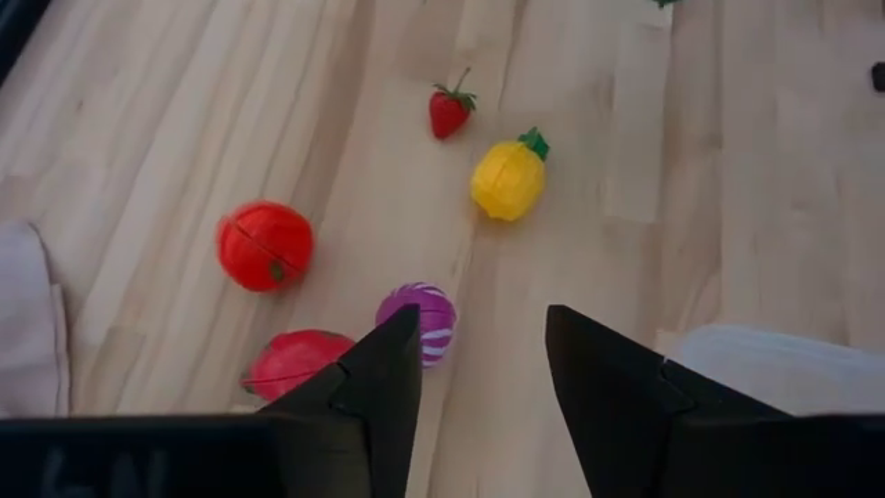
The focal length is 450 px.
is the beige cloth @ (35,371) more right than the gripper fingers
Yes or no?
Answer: No.
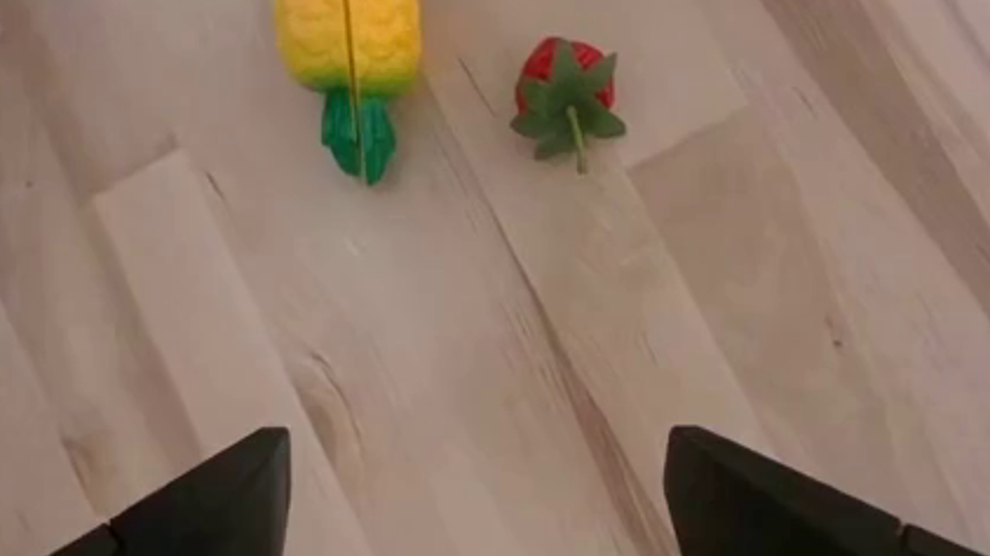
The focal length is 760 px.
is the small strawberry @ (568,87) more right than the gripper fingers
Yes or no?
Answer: Yes.
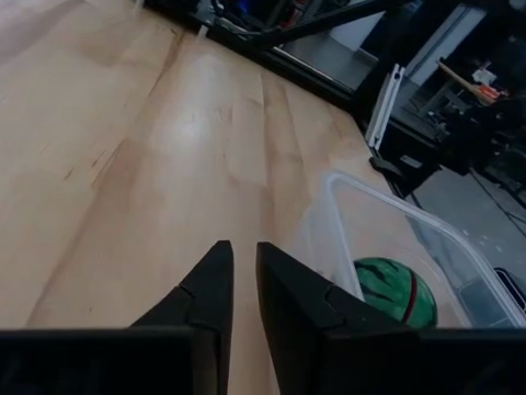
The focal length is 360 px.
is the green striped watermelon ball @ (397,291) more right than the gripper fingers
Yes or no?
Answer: Yes.
